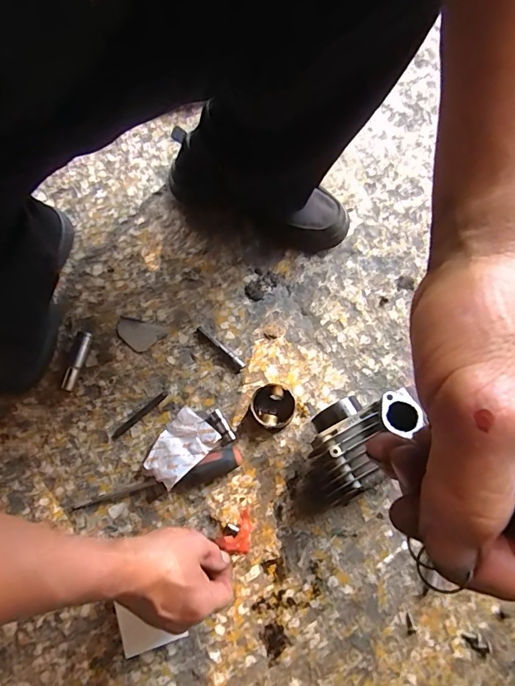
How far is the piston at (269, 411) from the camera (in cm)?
51.9
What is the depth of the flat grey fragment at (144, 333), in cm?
56.3
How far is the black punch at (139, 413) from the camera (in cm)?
53.0
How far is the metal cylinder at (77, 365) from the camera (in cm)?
54.2
